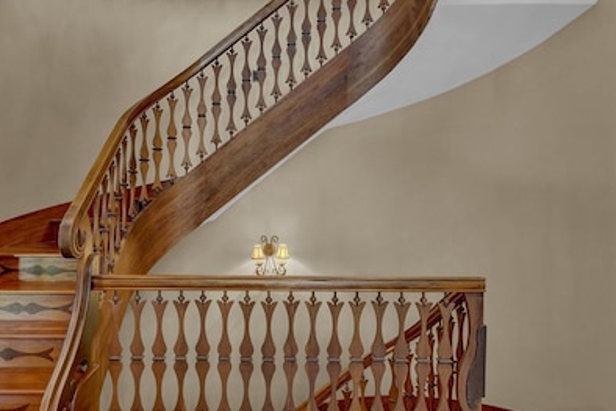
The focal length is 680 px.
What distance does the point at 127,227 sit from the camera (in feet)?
14.2

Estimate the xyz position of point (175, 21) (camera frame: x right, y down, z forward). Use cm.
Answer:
(-118, -165, 603)

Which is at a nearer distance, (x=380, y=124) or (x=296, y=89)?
(x=296, y=89)

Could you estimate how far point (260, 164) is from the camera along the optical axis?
4.95 meters

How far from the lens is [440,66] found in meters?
5.25

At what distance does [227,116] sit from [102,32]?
4.24 feet

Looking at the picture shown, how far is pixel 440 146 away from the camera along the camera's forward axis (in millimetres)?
6312

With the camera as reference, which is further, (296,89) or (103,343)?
(296,89)

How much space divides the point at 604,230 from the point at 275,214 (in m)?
2.89

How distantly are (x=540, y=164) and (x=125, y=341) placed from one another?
12.7ft

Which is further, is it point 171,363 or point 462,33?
point 171,363

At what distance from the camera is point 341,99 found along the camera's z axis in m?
5.02

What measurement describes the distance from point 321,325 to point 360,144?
1.75 meters

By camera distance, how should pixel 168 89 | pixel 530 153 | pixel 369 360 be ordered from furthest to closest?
pixel 530 153 → pixel 168 89 → pixel 369 360

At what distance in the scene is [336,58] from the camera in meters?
5.01

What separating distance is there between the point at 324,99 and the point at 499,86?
1.81m

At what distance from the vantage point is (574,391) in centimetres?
514

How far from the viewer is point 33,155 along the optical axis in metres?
5.15

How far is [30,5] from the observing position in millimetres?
5123

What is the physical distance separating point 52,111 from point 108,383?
7.98 feet

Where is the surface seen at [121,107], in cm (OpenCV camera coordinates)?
(-159, -84, 572)

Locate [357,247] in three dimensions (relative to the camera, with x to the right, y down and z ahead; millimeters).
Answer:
(453, 395, 6473)

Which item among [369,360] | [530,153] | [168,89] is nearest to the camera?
[369,360]
